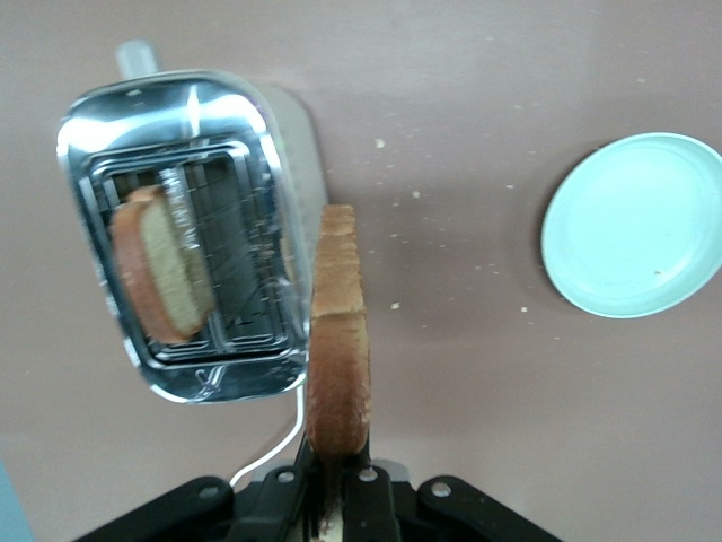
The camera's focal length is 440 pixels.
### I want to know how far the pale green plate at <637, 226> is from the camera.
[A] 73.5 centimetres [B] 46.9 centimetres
B

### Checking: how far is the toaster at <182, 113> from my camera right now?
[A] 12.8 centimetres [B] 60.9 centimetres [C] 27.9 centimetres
C

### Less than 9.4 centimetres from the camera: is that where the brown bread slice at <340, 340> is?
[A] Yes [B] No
B

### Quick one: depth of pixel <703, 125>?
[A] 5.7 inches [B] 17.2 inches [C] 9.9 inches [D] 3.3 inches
B

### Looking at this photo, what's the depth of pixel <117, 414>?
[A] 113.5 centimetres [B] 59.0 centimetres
B

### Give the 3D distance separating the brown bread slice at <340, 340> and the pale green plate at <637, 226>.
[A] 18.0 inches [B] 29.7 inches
A

